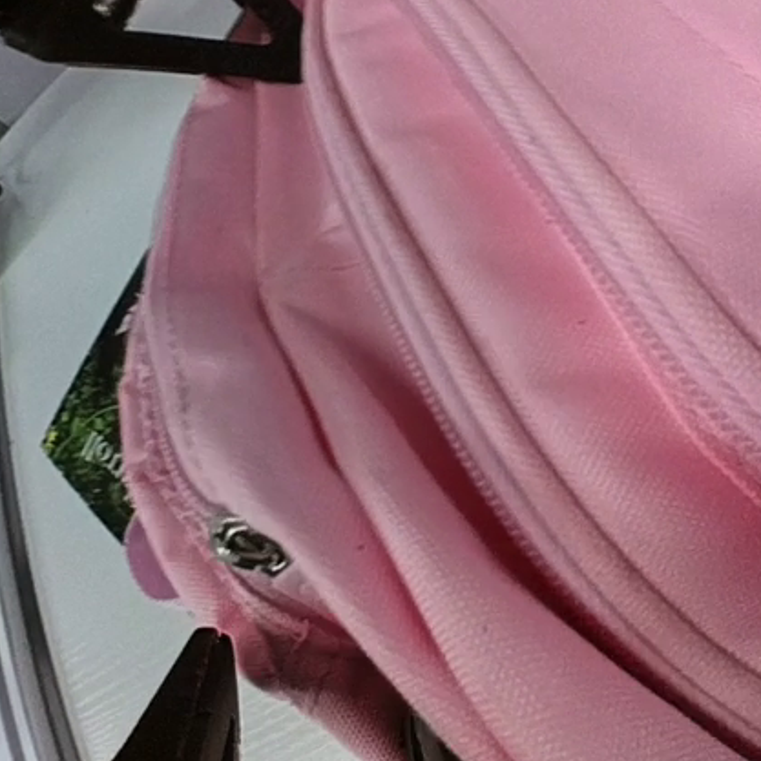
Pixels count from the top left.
Prompt: Which side of the gripper, right or left, faces toward the book at (83, 440) in the camera image?
Options: left | right
Response: left

Prompt: To move the bag at (528, 385) off the picture by the shortest route, should it be slid right or left?
Options: left | right
Response: right

